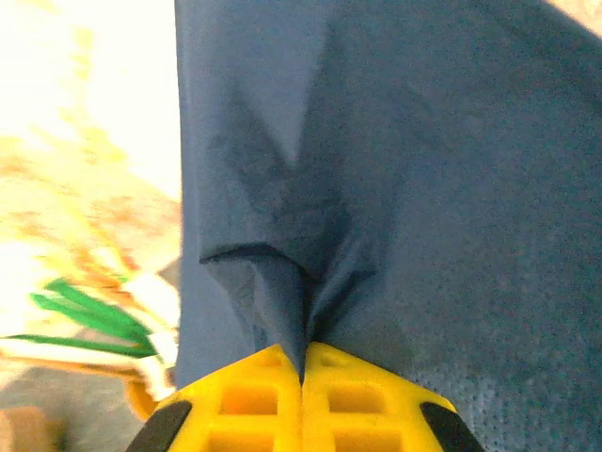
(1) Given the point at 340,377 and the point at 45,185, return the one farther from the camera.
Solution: point at 45,185
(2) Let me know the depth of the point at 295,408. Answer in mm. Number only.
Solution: 62
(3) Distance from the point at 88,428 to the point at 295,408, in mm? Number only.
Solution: 530
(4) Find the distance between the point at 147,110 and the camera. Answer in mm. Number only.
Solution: 358
